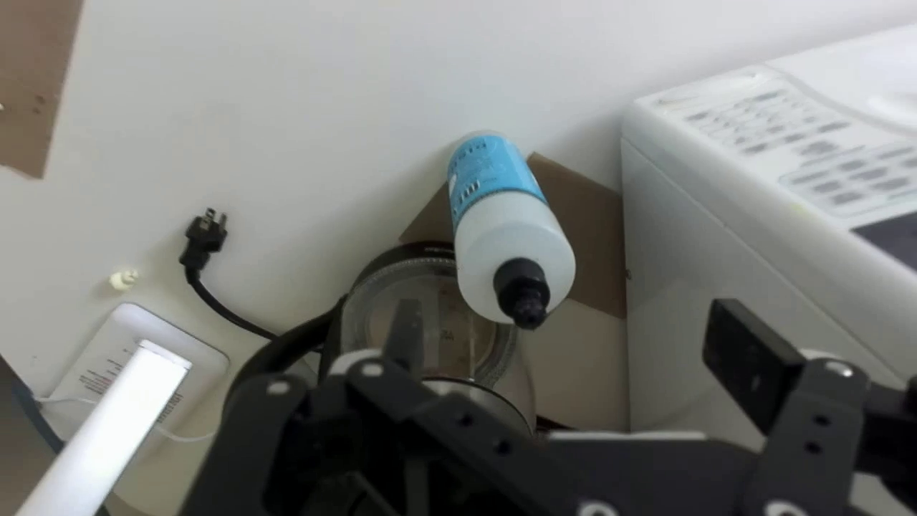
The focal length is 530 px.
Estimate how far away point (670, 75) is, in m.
0.398
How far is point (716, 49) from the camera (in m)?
0.391
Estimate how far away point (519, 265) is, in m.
0.254
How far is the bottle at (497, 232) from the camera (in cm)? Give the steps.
Real size ≈ 5.6 cm
Edge pixels: (453, 237), (560, 226)
Size in pixels = sqrt((560 - 453)^2 + (237 - 226)^2) = 108 px
Distance = focal length * real size / size in pixels = 530 * 5.6 / 108 = 27.5 cm
